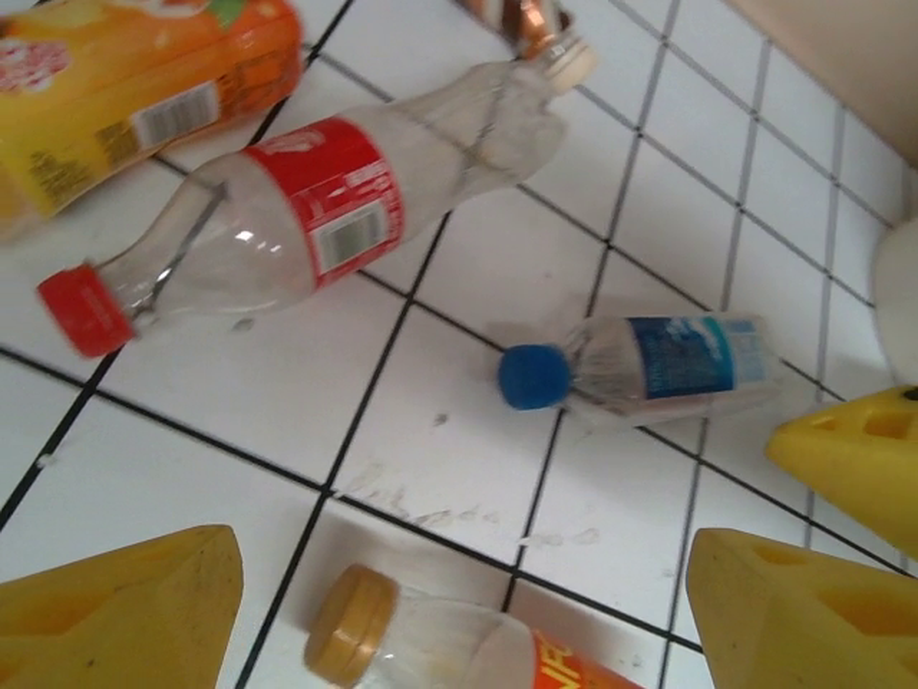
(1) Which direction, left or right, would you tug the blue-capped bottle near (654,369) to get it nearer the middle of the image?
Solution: left
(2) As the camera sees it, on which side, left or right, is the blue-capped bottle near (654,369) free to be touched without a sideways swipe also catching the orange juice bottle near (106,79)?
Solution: right
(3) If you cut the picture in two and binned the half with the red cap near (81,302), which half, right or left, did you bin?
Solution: left
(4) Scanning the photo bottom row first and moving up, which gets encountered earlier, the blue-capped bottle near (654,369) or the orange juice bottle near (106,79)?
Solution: the blue-capped bottle
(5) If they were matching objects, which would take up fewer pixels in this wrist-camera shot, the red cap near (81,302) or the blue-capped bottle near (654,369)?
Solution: the blue-capped bottle
